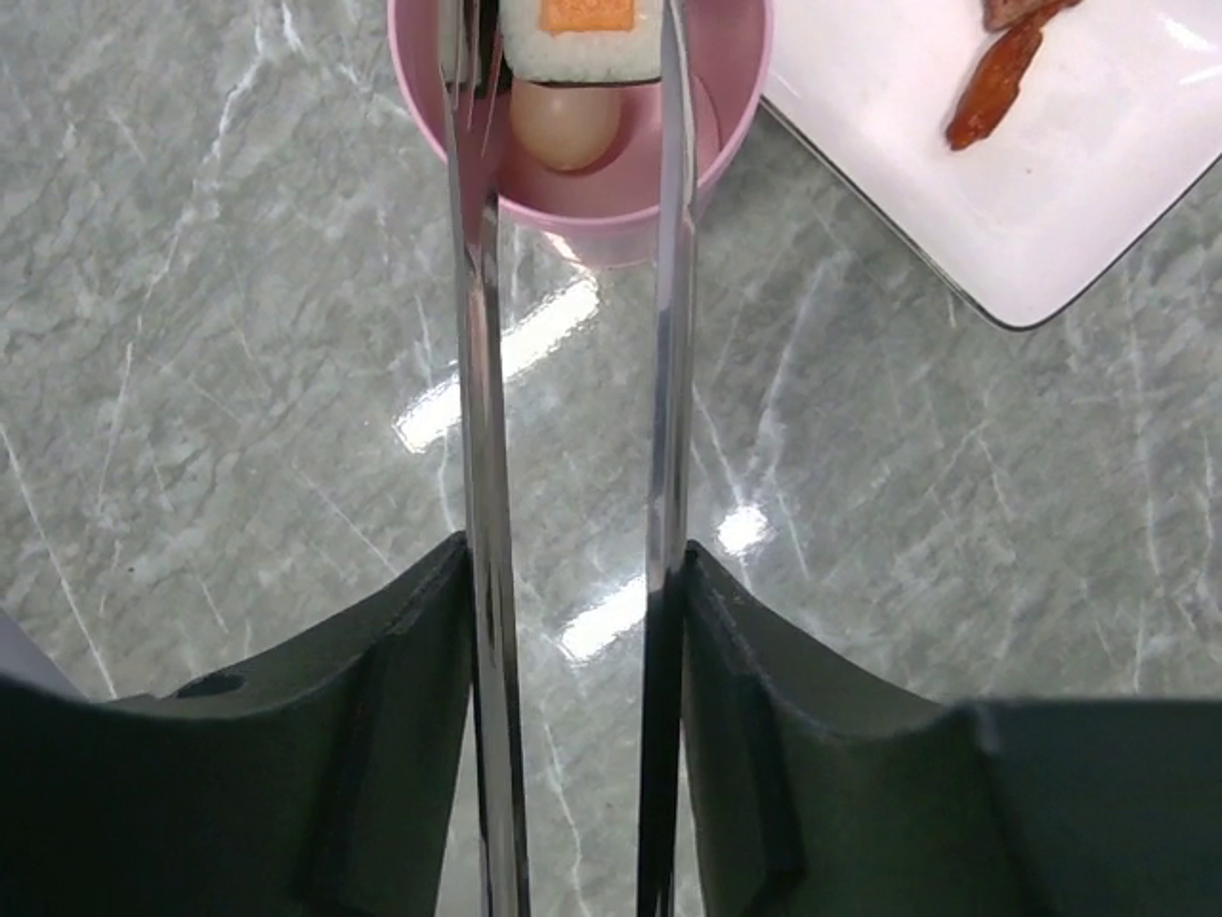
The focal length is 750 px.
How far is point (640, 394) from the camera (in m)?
0.372
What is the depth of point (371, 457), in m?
0.384
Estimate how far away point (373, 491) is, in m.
0.387
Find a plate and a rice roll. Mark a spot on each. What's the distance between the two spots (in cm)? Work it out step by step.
Plate: pixel (1020, 218), depth ≈ 33.6 cm
Rice roll: pixel (562, 42), depth ≈ 12.1 cm
Gap in the image plane ≈ 19.9 cm
Depth gap = 33.6 − 12.1 = 21.5 cm
Straight-line distance = √(gap in the image plane² + depth gap²) = √(19.9² + 21.5²) = 29.3 cm
